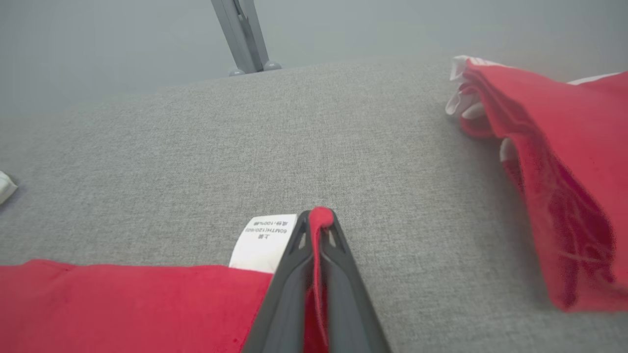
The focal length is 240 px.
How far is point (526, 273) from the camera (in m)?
0.10
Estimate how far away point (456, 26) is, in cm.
45.9
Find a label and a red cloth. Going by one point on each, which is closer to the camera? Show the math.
Label: pixel (265, 237), depth ≈ 11.2 cm
Red cloth: pixel (561, 119), depth ≈ 8.4 cm
Depths: 8.4 < 11.2
Answer: red cloth
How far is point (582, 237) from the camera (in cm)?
7.4
